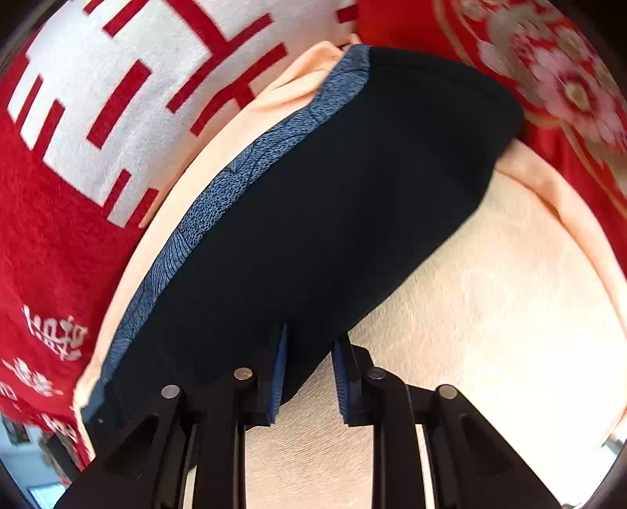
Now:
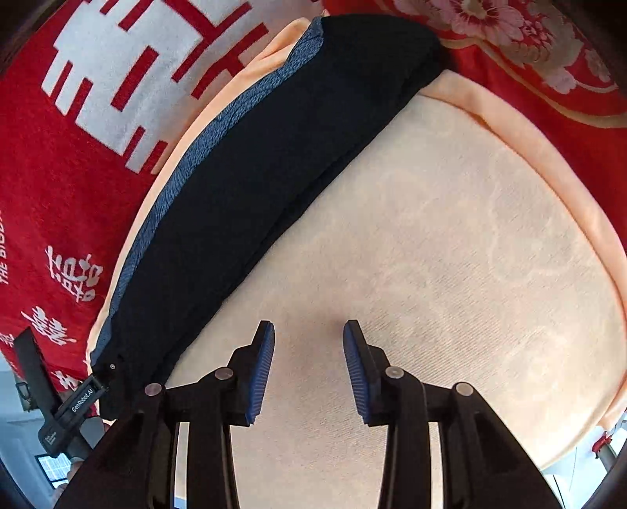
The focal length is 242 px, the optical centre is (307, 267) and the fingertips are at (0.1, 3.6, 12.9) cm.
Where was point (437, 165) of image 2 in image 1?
[514, 261]
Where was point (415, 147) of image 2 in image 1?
[492, 236]
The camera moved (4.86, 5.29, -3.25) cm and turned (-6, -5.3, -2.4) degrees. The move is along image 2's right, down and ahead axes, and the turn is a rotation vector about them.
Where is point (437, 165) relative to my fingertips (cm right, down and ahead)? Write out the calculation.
Match in image 1: (514, 261)
Lens distortion: too large to triangulate
Estimated depth ~ 11.9 cm
Right of the camera ~ 7.7 cm
Down from the camera ~ -6.1 cm
From the fingertips = (right, down, depth) - fingertips = (7.7, -6.1, 11.9) - (0.1, 3.6, 12.9) = (7.6, -9.7, -1.0) cm
Between the fingers? no
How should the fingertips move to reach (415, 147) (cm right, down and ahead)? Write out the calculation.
Match in image 1: (492, 236)
Lens distortion: too large to triangulate
Estimated depth ~ 12.5 cm
Right of the camera ~ 6.6 cm
Down from the camera ~ -7.4 cm
From the fingertips = (right, down, depth) - fingertips = (6.6, -7.4, 12.5) - (0.1, 3.6, 12.9) = (6.5, -11.0, -0.4) cm
Between the fingers? no
